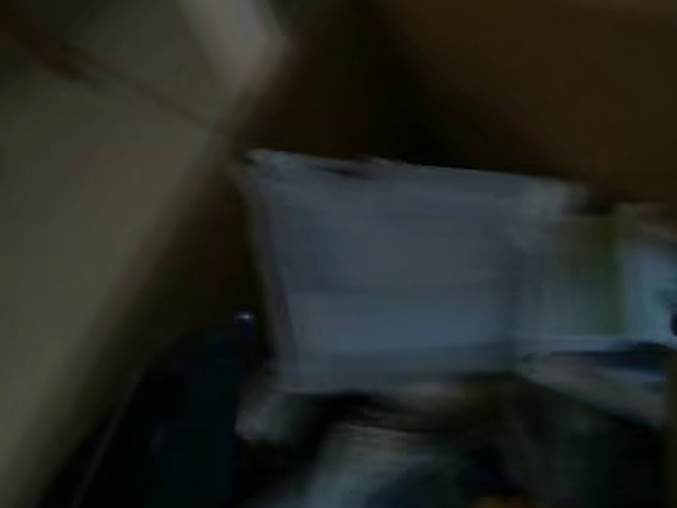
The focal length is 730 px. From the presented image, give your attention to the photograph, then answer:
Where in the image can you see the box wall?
[641,24]

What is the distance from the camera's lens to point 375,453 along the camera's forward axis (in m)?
0.261

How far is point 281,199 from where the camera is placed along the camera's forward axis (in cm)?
24.7

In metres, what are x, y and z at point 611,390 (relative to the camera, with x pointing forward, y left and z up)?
(0.196, -0.075, -0.037)

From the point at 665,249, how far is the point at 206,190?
0.528 ft

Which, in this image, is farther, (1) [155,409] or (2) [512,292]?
(2) [512,292]

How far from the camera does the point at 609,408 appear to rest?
0.196m

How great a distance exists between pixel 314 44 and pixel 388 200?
2.45 inches

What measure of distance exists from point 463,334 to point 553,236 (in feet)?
0.193

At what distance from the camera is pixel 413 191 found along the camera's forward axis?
0.865ft

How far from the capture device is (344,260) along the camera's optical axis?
0.244 metres

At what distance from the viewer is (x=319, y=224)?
0.811 ft

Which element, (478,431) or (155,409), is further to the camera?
(478,431)

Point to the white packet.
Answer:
[391, 281]

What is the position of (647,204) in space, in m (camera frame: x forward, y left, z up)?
(0.279, -0.123, 0.020)

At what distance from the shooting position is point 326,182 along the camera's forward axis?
0.832 feet

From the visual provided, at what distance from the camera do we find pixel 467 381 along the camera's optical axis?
238 mm

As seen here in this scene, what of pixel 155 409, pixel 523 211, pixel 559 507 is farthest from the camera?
pixel 523 211

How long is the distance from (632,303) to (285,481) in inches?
5.62
